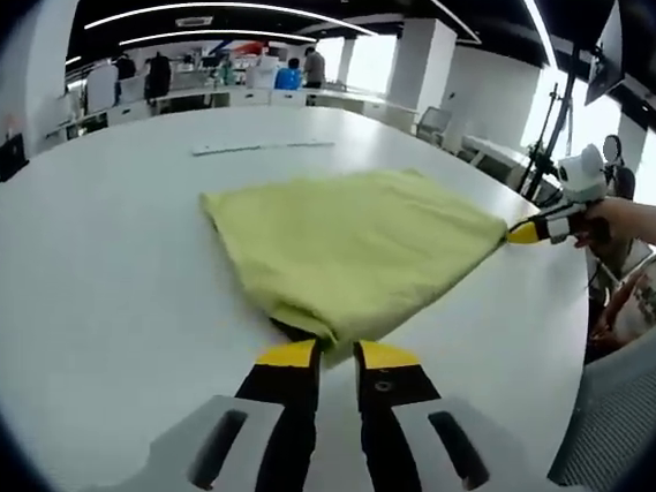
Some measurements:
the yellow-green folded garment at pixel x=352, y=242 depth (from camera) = 223 mm
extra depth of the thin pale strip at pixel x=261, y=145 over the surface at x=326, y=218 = 180 mm
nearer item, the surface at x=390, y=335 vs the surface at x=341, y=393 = the surface at x=341, y=393
